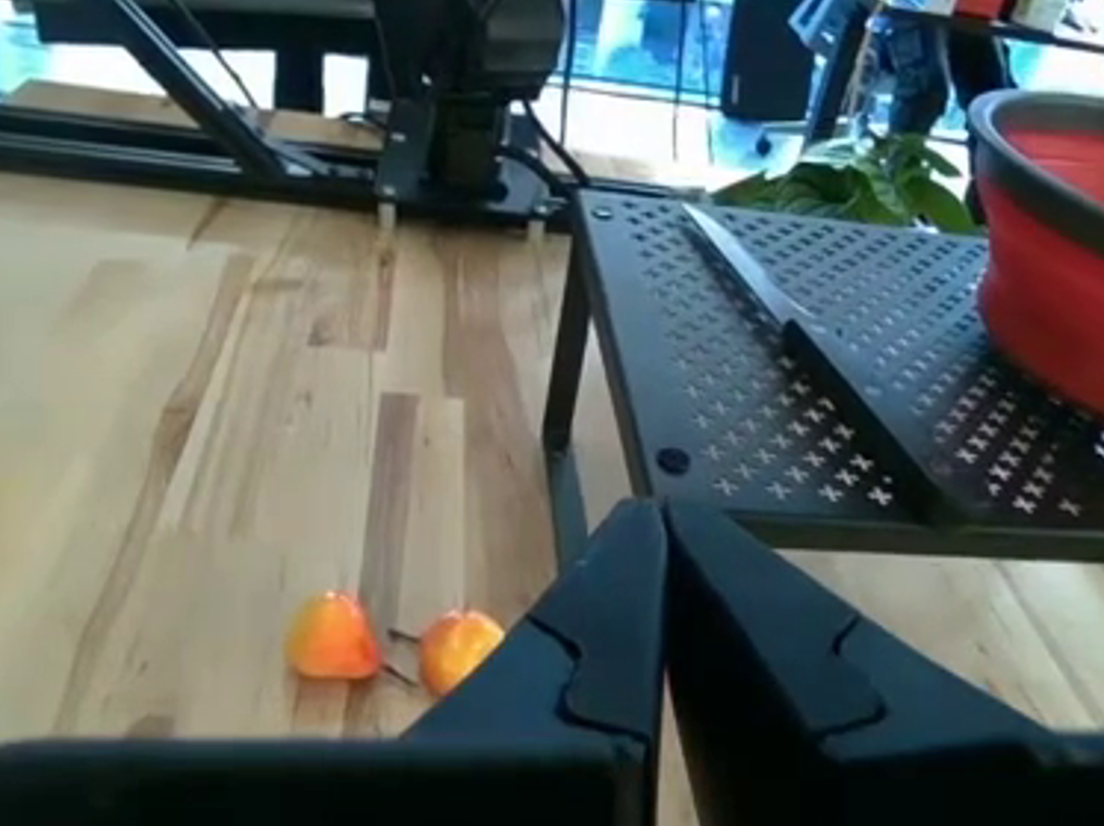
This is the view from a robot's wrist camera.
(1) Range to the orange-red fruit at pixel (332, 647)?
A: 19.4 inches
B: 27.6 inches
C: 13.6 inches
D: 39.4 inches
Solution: C: 13.6 inches
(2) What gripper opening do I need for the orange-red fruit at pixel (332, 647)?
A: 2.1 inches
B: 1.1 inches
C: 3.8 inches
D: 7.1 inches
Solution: B: 1.1 inches
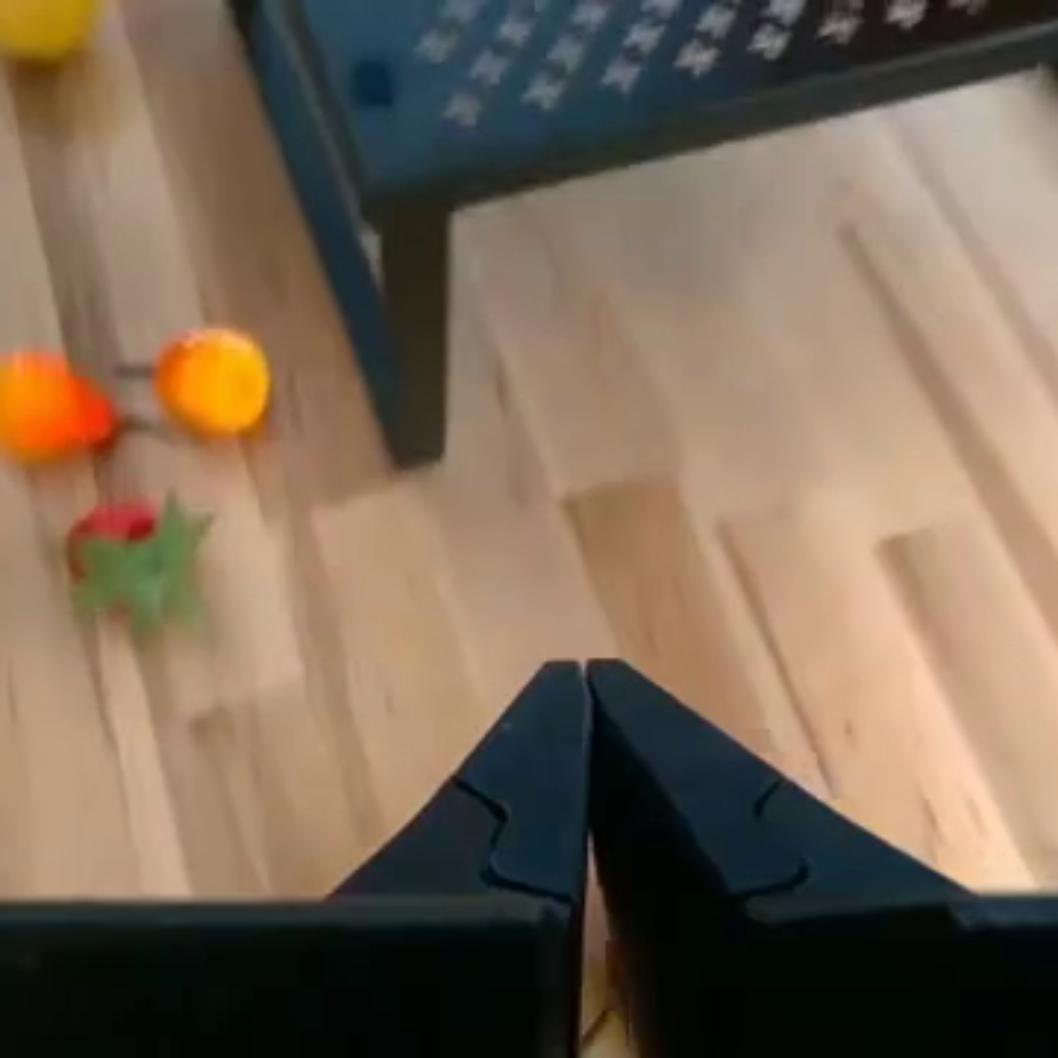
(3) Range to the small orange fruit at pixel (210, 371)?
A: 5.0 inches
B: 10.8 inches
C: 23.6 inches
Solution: B: 10.8 inches
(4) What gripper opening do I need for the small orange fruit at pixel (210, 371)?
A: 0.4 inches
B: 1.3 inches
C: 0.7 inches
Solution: B: 1.3 inches
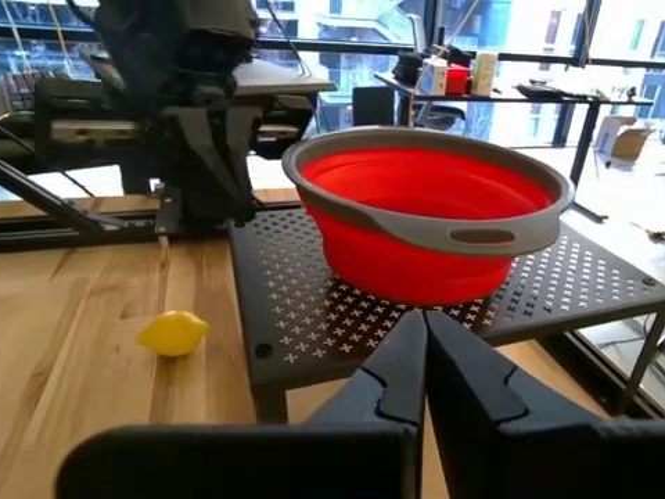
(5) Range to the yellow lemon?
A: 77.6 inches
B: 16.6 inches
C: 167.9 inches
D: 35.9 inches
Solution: B: 16.6 inches
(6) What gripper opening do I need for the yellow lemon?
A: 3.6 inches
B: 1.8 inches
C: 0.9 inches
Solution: B: 1.8 inches
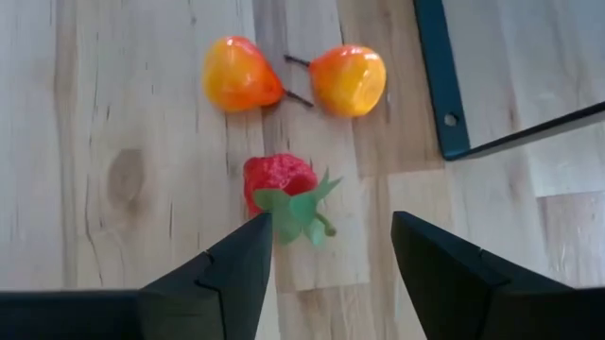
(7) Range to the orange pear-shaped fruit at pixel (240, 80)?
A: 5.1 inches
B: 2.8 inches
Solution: A: 5.1 inches
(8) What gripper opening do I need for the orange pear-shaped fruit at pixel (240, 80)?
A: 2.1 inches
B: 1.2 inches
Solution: B: 1.2 inches
